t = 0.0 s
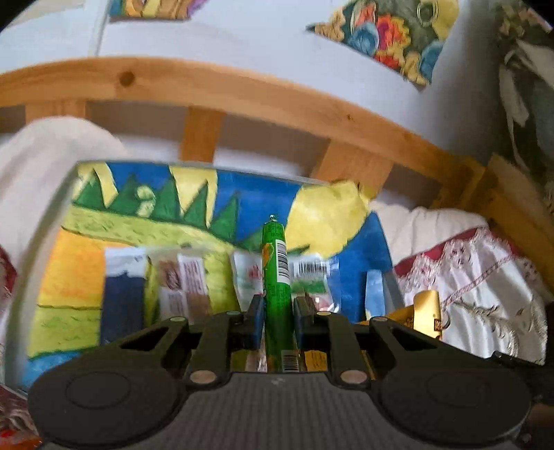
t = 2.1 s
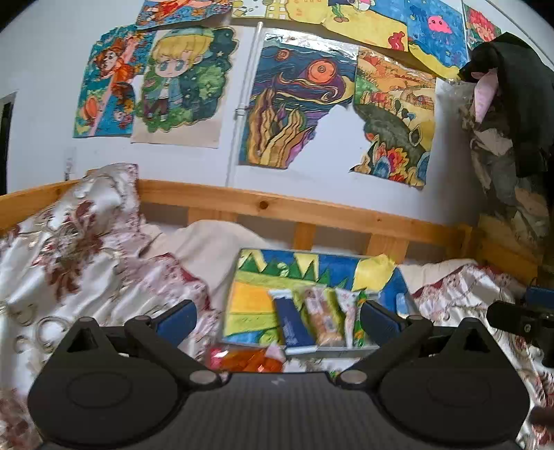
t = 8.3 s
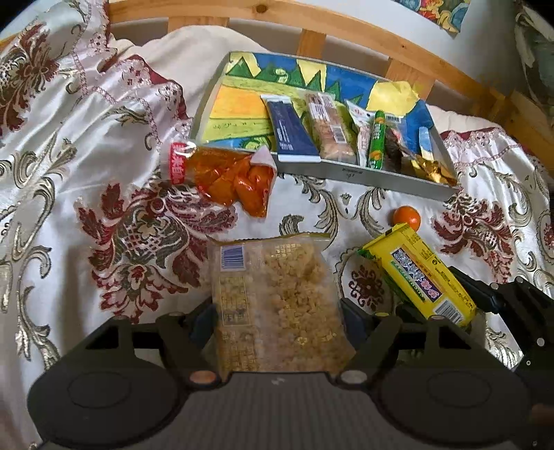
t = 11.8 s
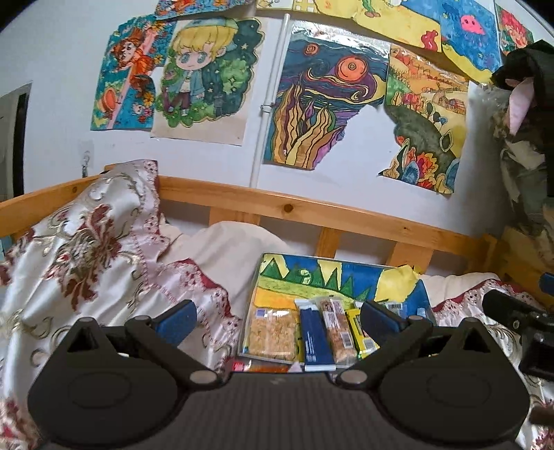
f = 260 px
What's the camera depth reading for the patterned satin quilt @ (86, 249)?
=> 10.8 in
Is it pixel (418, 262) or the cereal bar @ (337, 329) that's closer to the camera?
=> The cereal bar @ (337, 329)
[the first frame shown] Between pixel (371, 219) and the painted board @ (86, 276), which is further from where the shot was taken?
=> Pixel (371, 219)
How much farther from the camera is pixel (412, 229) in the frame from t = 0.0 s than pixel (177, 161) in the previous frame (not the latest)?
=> 5.1 in
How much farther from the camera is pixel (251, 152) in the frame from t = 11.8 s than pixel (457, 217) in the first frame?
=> 10.0 in
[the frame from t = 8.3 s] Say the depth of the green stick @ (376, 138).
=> 11.6 in
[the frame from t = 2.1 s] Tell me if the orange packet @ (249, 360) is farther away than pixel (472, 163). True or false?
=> False
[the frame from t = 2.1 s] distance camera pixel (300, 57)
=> 20.9 in
